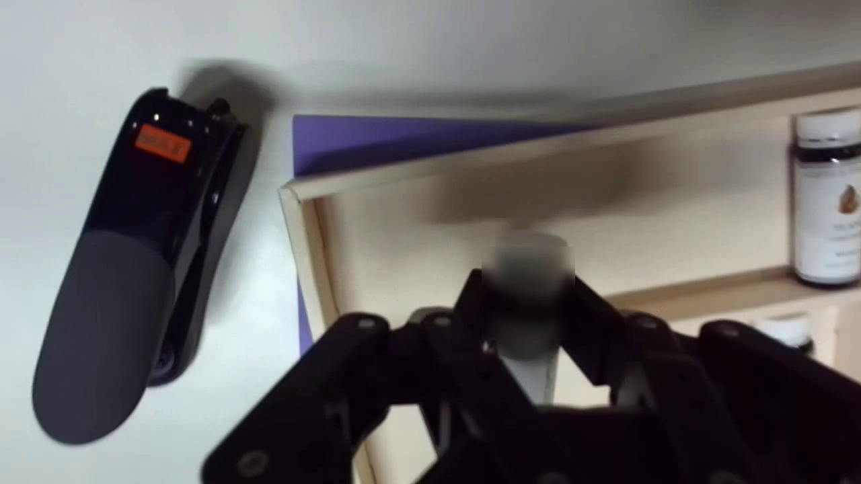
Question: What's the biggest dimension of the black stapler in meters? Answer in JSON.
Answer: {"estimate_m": 0.118}

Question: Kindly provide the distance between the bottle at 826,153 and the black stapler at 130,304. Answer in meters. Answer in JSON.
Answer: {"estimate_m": 0.273}

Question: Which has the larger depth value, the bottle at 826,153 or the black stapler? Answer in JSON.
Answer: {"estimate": "bottle"}

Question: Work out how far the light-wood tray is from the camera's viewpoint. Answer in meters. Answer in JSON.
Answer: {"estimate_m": 0.223}

